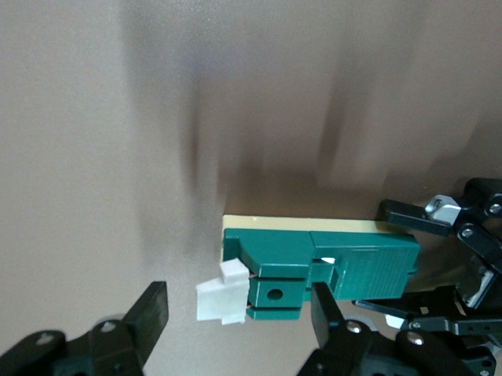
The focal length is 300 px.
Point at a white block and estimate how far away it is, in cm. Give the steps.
Location: (217, 299)
Opposite edges: (196, 291), (248, 291)
Apparent size = 248 - 196 = 52 px
Real size ≈ 2.7 cm
Depth = focal length · real size / apparent size = 300 · 2.7 / 52 = 15.6 cm
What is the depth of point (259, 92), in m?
0.163
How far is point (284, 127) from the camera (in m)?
0.172
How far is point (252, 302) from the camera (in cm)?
16.7
